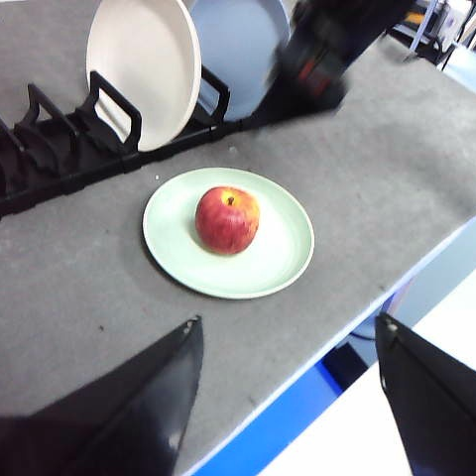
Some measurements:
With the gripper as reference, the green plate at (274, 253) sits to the left.
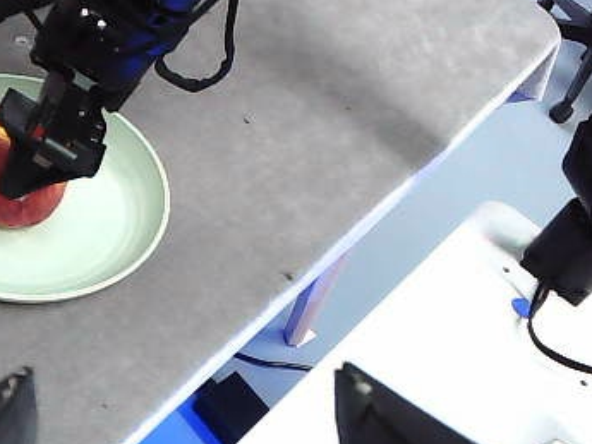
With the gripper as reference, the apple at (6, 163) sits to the left.
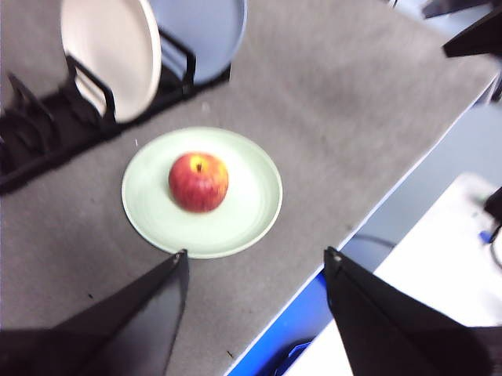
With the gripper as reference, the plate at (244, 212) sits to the left.
